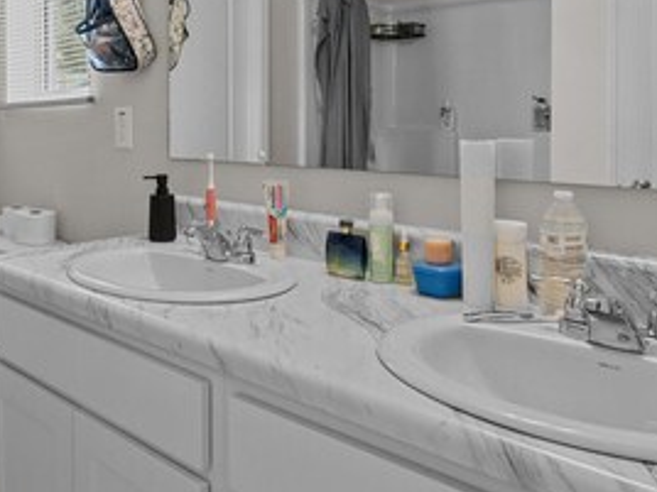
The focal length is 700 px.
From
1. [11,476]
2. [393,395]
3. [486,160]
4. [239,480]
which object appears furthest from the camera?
[11,476]

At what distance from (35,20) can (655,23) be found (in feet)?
6.39

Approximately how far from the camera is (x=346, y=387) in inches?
33.6

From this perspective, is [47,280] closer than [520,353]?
No

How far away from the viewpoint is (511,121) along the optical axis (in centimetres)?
128

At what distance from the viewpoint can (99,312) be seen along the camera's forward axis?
1.15m

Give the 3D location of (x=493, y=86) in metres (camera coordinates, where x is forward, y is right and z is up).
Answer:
(1.29, 0.28, 0.28)

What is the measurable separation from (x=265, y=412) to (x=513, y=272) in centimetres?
46

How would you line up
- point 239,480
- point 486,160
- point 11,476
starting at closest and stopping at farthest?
point 239,480 → point 486,160 → point 11,476

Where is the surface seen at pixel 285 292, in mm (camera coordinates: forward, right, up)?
(1285, -83, -78)

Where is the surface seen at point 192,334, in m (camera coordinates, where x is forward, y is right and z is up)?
(1.02, -0.20, -0.12)

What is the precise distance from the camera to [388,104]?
56.2 inches

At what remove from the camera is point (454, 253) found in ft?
4.26

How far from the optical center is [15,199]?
2.41 metres

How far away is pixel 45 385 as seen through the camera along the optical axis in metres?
1.32

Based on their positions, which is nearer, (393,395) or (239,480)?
(393,395)

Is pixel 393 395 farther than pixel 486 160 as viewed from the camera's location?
No

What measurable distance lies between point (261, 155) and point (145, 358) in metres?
0.69

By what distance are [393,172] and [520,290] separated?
0.38 metres

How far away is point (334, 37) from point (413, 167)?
325mm

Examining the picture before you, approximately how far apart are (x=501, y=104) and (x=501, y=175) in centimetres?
13

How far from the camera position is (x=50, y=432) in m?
1.32

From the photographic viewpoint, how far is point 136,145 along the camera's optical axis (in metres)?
1.96
